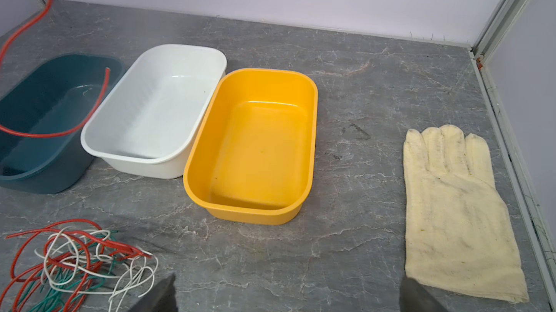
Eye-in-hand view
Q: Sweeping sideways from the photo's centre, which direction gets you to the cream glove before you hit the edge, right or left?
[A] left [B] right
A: B
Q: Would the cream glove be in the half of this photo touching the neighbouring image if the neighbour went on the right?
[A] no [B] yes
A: B
